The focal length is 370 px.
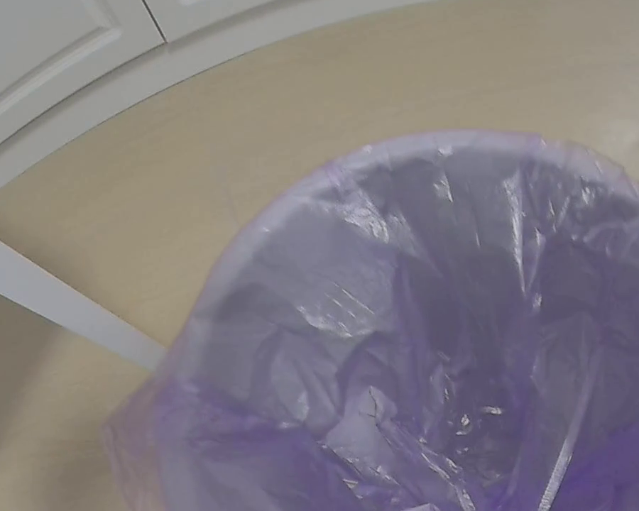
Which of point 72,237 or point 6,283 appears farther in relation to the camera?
point 72,237

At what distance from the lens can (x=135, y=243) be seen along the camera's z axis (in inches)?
18.14

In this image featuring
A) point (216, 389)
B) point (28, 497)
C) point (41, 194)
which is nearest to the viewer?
point (216, 389)

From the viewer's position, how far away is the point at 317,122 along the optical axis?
1.734ft

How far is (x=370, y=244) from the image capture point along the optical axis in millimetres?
161

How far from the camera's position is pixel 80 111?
0.58 meters

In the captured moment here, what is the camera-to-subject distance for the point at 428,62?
0.58 metres

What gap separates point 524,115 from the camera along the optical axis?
1.652ft

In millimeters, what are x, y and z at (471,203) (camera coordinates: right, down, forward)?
(65, -24, 162)

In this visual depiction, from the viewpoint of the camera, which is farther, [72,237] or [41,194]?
[41,194]

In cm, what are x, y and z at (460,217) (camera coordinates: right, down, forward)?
(6.1, -1.8, 16.4)

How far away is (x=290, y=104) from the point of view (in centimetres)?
55.6

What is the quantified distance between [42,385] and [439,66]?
73.6cm

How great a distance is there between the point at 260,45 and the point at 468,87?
354 millimetres

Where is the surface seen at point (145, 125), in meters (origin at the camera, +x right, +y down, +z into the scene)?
(-0.283, -0.237, 0.591)

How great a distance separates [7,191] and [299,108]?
1.898 feet

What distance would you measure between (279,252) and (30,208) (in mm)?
639

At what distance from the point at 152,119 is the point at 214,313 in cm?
58.8

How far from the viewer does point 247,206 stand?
0.47m

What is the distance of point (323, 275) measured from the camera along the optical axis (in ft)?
0.51

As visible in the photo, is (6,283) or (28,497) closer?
(6,283)

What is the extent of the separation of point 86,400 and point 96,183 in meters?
0.36

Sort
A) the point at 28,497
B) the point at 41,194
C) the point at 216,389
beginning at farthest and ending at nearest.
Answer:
the point at 41,194 → the point at 28,497 → the point at 216,389
